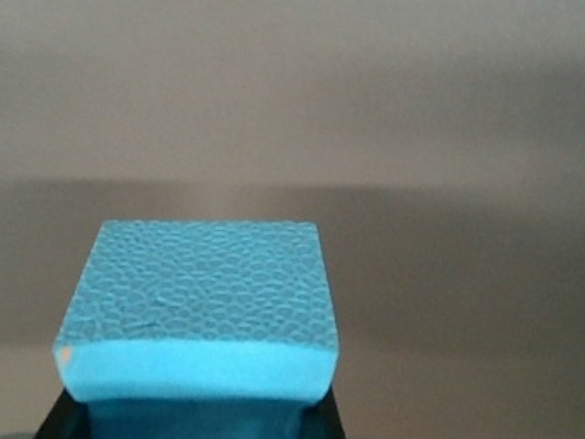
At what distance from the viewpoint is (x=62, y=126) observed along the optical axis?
263mm

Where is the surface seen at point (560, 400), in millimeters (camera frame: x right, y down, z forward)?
(125, 84, 324)

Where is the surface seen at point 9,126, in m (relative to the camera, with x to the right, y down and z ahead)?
(-0.116, -0.038, 0.261)

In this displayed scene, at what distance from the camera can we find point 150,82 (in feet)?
0.853

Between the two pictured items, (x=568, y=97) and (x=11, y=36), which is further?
(x=568, y=97)

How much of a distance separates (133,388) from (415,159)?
6.85 inches

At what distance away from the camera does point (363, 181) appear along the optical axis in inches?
11.04

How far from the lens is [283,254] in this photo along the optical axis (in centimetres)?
16.6

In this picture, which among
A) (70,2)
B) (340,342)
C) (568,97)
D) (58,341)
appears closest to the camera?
(58,341)

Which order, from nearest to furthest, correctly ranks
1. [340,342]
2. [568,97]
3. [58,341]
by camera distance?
[58,341] < [568,97] < [340,342]

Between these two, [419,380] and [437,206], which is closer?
[437,206]

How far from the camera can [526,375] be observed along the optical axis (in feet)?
1.043

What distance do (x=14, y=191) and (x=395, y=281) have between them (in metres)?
0.169

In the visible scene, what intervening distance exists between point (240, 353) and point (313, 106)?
0.152 meters

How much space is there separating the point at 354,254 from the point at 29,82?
154mm

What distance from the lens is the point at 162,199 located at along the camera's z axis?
27.7 cm

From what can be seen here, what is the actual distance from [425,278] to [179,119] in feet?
0.419

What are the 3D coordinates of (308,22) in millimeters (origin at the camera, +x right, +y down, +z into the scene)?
(6, -78, 257)

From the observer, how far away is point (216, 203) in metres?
0.279

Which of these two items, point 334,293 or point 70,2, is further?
point 334,293

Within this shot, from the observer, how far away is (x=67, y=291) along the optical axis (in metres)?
0.287

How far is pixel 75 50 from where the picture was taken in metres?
0.253

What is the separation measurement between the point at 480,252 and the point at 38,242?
192 mm
